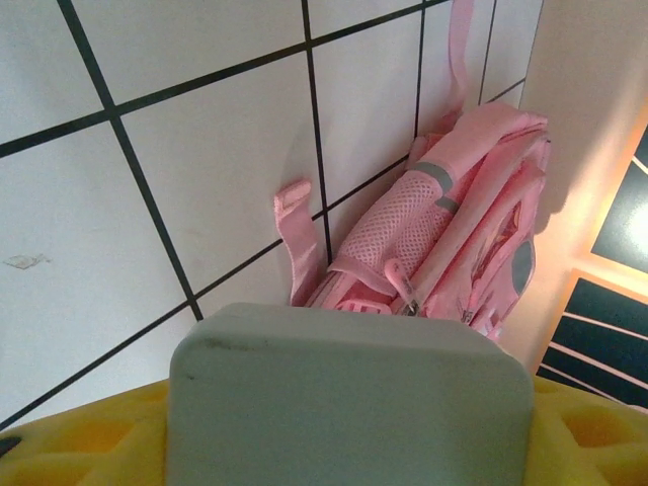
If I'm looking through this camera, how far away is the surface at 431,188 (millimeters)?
252

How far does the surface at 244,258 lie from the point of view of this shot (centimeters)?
22.4

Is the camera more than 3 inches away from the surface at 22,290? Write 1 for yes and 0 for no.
1

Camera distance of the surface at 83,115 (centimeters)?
13.9

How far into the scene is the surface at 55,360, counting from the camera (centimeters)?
16.7

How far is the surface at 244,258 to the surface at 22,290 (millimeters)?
103

